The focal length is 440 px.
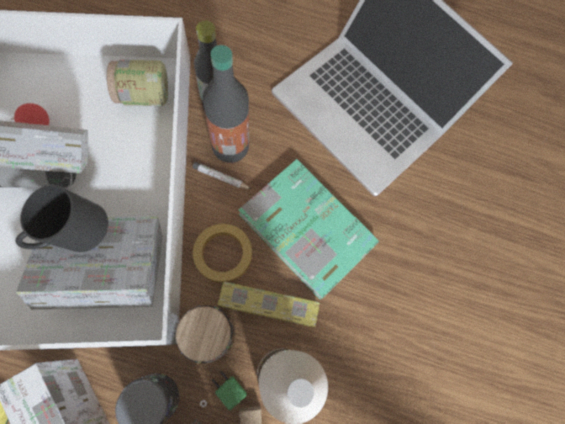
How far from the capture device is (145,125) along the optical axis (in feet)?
2.961

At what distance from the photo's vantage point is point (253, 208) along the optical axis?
2.756 ft

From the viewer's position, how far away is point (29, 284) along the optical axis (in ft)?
2.280

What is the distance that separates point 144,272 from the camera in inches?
28.36

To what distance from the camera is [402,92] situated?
3.125 feet

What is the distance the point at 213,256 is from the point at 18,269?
0.348 m

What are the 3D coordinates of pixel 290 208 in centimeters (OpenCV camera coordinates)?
(1.6, -0.8, 84.6)

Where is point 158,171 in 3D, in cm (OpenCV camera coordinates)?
(-24.7, -8.1, 87.7)

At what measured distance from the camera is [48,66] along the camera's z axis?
0.925 m

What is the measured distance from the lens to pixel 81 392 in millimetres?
707

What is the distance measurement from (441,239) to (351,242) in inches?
7.85

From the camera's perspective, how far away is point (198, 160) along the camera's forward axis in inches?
35.14

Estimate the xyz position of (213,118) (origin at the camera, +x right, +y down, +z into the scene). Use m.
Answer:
(-0.114, -0.156, 0.728)

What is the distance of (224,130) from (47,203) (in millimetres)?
306

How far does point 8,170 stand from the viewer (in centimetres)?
78.6
